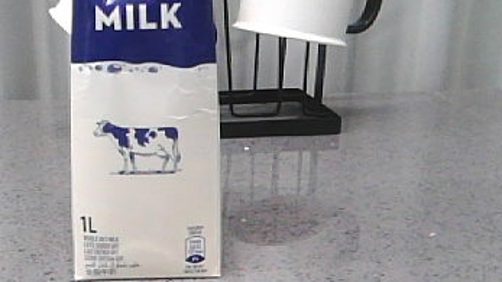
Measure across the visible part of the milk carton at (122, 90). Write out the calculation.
Actual size: about 6.4 cm
Edge pixels: (71, 92), (215, 89)
Apparent size = sqrt((215 - 71)^2 + (92 - 89)^2) = 144 px
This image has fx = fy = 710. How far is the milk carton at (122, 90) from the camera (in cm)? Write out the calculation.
Depth = focal length * actual size / apparent size = 710 * 6.4 / 144 = 31.6 cm
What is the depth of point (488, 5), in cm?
77.8
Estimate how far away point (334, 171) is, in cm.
51.9
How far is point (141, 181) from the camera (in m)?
0.333
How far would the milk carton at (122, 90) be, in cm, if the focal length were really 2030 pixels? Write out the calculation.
Depth = focal length * actual size / apparent size = 2030 * 6.4 / 144 = 90.2 cm
